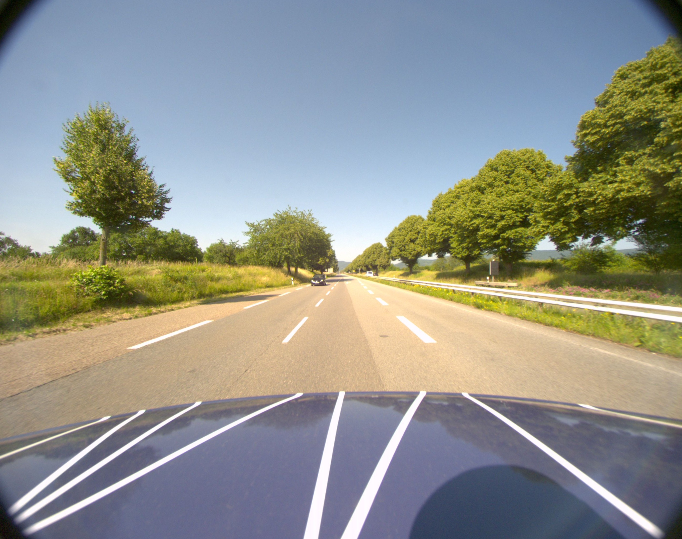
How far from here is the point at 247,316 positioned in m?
9.67

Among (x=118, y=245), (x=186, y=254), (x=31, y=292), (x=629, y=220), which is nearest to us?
(x=31, y=292)

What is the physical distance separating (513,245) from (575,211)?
9.94 meters

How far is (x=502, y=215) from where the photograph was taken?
25.9 meters

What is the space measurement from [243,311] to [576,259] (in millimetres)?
37191

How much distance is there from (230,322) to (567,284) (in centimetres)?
2812

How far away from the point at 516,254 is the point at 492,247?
289 cm

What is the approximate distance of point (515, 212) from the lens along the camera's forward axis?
989 inches

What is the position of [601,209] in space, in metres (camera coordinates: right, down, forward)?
(15.92, -3.82, 14.70)

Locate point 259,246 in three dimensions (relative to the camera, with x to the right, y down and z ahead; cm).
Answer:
(-1195, -365, 3446)

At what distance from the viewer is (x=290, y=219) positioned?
1423 inches

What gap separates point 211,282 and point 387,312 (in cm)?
1498

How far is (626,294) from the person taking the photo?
47.6 feet

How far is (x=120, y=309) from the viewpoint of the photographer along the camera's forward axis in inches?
415

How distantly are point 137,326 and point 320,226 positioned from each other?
32603mm

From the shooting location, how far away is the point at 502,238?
26.8 metres

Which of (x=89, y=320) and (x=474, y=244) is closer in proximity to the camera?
(x=89, y=320)

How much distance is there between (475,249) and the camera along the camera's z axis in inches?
1259

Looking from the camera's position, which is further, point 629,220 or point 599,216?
point 629,220

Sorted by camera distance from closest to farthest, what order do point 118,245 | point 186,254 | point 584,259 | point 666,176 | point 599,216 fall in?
point 666,176, point 599,216, point 584,259, point 118,245, point 186,254

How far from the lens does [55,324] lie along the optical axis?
329 inches

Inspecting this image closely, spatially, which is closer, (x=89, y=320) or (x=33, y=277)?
(x=89, y=320)

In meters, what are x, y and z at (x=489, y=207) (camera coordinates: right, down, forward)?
(16.17, -7.08, 26.28)
